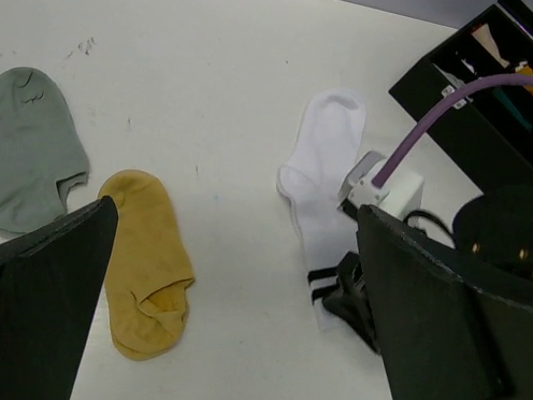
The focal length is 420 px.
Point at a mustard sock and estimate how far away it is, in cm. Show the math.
Location: (149, 274)
Opposite edges: (142, 172), (154, 355)
Size in the image = √((154 − 142)² + (355 − 172)²) = 183 px
Physical size ≈ 15.8 cm
Depth = focal length × physical size ÷ size in the image = 420 × 15.8 ÷ 183 = 36.3 cm
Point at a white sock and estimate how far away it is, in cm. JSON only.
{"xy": [326, 148], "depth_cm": 50.8}
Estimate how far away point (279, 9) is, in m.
0.590
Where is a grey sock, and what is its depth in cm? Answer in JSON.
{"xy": [37, 158], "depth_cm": 37.9}
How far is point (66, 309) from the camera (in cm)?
11.0
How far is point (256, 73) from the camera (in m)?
0.524
